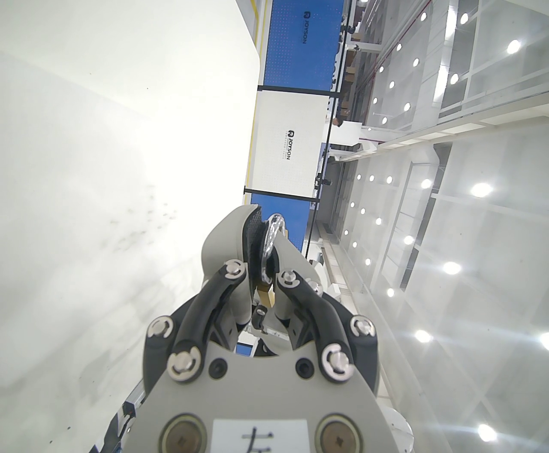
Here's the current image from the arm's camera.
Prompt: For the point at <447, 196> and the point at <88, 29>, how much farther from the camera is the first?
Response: Approximately 7.16 m

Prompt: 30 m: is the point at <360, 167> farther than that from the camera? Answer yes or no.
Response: No

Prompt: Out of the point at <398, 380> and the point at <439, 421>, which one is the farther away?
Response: The point at <398, 380>

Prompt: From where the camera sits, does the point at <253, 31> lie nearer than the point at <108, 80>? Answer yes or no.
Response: No

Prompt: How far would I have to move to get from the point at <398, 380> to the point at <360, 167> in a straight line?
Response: Approximately 10.09 m

